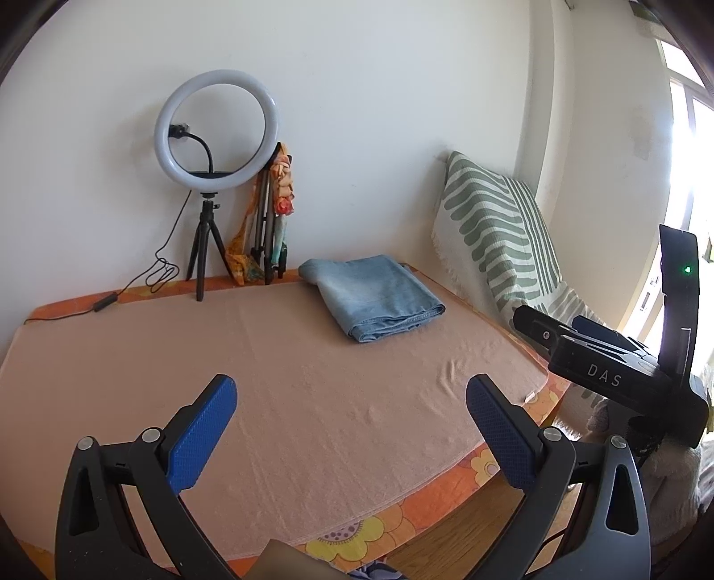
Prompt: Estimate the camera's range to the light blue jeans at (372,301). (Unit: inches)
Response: 22.0 inches

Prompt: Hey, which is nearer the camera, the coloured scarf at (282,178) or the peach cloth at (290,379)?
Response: The peach cloth

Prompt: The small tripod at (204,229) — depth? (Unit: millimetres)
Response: 485 millimetres

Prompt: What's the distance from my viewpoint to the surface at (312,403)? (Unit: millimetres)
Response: 348 millimetres

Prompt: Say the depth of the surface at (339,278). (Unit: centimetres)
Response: 60.5 centimetres

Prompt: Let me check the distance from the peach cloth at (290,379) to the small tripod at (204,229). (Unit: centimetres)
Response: 34.8 centimetres

